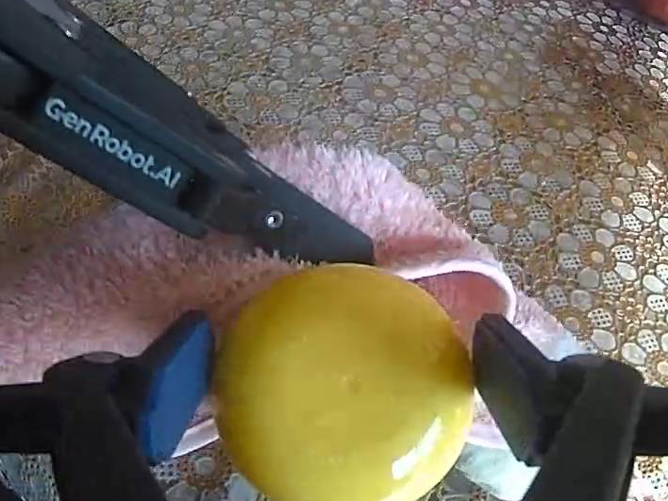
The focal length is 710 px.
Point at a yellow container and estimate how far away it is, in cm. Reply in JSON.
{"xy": [343, 393], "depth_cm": 12.3}
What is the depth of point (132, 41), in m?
0.42
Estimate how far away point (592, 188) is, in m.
0.37
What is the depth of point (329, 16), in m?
0.47
